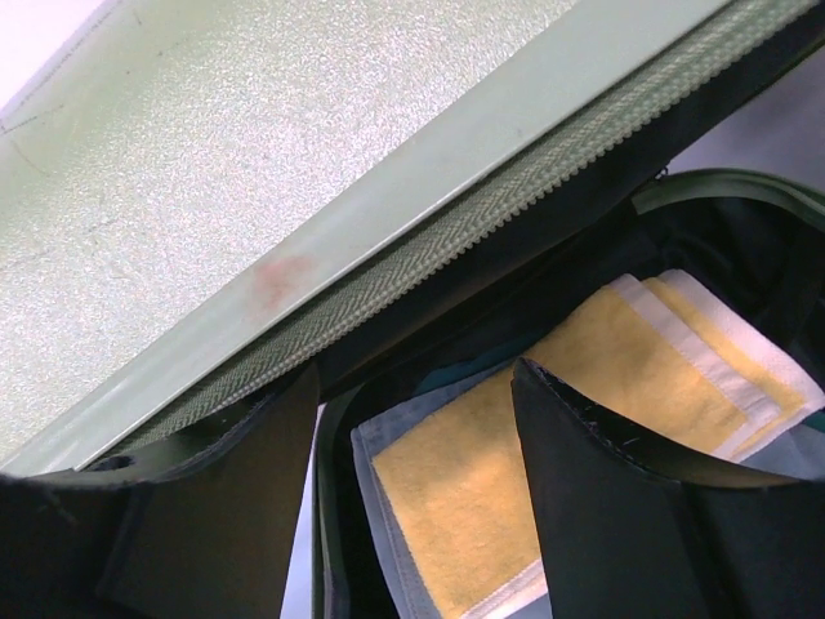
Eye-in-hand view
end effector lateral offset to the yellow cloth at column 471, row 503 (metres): 0.033 right
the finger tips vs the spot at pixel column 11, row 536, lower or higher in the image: higher
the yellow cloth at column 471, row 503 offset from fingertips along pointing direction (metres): 0.020
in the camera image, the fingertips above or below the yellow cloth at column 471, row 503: above
